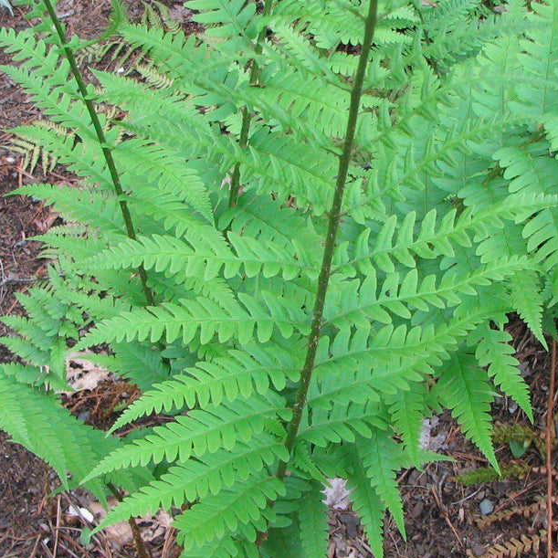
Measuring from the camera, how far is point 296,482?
1.84m

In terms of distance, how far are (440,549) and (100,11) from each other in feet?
11.6

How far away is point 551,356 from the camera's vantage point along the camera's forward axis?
2.98 metres

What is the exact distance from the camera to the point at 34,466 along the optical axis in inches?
121

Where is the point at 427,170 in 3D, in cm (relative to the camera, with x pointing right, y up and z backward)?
(39, 29, -193)

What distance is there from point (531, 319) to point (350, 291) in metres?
0.49

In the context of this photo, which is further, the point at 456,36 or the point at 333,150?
the point at 456,36

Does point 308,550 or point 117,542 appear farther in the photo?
point 117,542

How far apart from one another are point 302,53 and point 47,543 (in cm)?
217

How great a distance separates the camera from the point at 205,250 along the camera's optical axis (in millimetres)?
1606

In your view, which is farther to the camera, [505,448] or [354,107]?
[505,448]

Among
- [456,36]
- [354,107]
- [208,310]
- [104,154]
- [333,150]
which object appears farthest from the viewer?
[456,36]

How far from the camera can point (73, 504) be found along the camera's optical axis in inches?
116

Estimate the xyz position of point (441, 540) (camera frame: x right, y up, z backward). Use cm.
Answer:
(62, -99, -279)

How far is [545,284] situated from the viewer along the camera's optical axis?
229cm

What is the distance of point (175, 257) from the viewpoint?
5.26ft

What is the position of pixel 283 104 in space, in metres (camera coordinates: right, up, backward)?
(0.01, 0.43, -1.82)

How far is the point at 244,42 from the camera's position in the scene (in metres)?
1.97

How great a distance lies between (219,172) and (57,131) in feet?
1.63

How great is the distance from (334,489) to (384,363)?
4.98 feet

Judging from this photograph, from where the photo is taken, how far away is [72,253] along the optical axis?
6.84 ft

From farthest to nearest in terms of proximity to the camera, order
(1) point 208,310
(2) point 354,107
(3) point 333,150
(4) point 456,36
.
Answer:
1. (4) point 456,36
2. (1) point 208,310
3. (3) point 333,150
4. (2) point 354,107

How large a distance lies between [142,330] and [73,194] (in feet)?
2.28
